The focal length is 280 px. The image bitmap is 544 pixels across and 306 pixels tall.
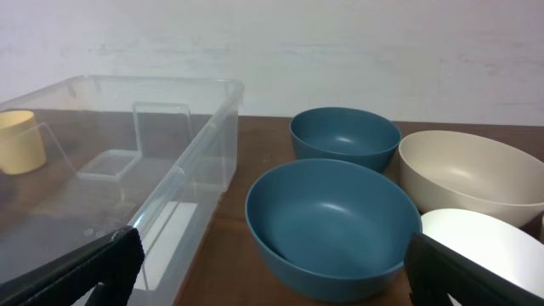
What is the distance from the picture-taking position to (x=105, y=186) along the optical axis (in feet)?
1.286

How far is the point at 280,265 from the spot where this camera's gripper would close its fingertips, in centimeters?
14.5

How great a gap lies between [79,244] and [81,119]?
0.640 ft

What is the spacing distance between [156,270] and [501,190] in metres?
0.435

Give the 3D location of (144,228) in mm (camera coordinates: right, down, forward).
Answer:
(-75, 45, 163)

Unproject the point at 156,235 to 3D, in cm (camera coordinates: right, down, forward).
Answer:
(-7.7, 5.7, 18.8)

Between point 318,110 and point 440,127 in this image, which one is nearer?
point 318,110

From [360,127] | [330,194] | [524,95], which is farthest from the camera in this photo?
[524,95]

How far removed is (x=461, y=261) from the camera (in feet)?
0.233

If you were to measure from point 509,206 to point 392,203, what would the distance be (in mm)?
107

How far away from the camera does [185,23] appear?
0.525m

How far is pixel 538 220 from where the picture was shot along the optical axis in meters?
0.325

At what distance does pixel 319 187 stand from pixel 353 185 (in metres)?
0.041

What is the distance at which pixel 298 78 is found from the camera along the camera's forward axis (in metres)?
0.554

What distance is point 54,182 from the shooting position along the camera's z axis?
370 millimetres

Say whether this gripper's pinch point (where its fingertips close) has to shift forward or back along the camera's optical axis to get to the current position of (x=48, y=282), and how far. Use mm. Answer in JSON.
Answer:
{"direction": "back", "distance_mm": 36}

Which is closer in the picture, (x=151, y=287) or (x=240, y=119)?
(x=151, y=287)

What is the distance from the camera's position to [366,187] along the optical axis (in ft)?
1.061

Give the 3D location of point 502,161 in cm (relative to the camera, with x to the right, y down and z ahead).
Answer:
(32.4, 1.3, 37.9)

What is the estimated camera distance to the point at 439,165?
42.3cm

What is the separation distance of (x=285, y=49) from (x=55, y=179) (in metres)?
0.427

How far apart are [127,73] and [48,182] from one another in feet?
1.029

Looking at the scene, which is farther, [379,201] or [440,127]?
[440,127]

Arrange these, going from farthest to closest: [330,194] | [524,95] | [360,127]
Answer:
[524,95] > [360,127] > [330,194]

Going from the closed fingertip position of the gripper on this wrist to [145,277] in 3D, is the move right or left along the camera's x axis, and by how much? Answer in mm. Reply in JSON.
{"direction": "left", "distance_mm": 87}

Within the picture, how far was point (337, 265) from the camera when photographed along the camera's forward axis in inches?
11.05

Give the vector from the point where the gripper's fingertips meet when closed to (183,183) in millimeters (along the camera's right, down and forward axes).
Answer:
(-65, -11, 114)
